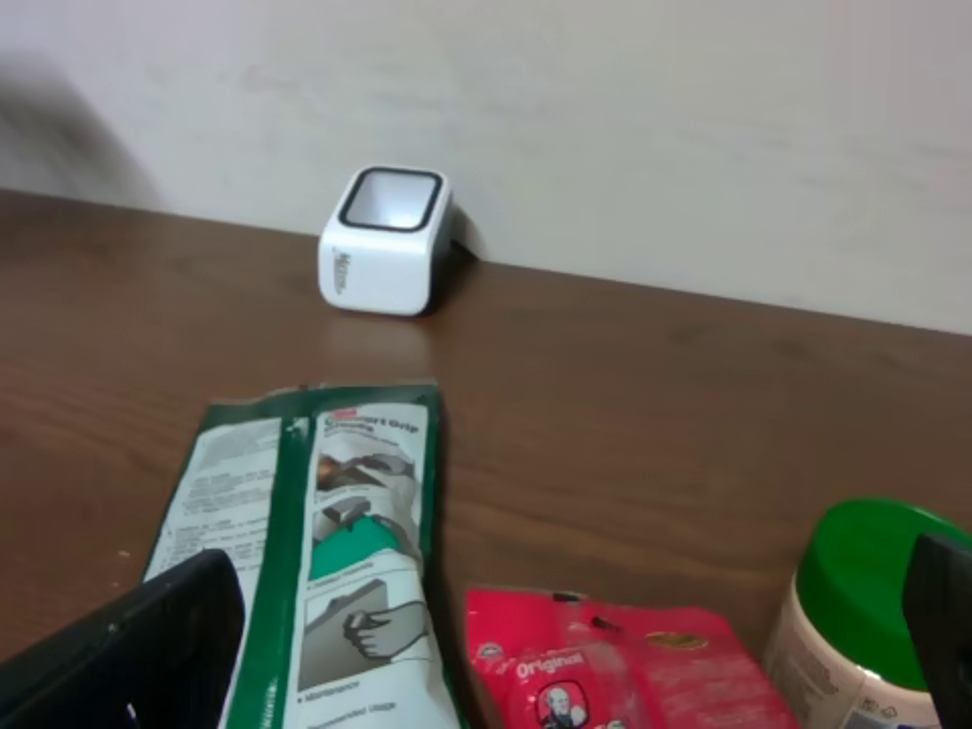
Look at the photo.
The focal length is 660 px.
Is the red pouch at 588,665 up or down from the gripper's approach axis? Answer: down
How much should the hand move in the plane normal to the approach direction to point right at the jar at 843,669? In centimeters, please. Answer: 9 cm right, then 11 cm down
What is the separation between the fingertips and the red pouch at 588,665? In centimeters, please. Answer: 15 cm
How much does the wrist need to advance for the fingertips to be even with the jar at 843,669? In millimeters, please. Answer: 83 mm
